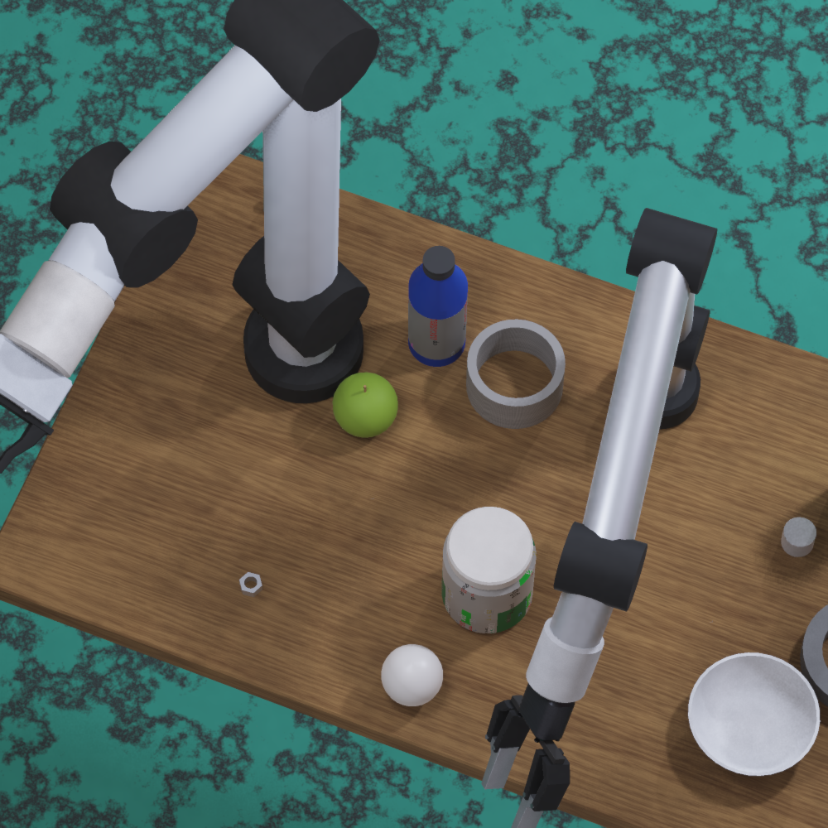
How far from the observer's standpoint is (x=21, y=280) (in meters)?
4.409

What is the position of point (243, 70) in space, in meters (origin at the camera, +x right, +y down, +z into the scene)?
(-0.141, -0.284, 2.824)

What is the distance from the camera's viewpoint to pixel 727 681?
3146 millimetres

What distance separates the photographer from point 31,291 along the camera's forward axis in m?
2.930

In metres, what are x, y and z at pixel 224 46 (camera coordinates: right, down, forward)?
(-0.253, -0.491, 4.571)

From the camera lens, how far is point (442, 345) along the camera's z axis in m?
3.265

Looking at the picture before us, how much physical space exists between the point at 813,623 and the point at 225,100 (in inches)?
30.10

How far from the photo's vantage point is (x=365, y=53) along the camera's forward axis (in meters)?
2.822

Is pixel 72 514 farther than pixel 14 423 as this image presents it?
No

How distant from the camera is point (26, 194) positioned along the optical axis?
175.86 inches

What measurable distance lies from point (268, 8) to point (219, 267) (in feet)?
1.955

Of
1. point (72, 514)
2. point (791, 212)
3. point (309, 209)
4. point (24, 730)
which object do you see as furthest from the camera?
point (791, 212)

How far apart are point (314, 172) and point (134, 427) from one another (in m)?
0.427

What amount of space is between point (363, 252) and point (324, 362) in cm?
14.8

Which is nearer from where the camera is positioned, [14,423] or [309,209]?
[309,209]

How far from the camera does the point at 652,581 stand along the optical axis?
320.3 cm

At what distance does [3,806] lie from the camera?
4087 millimetres
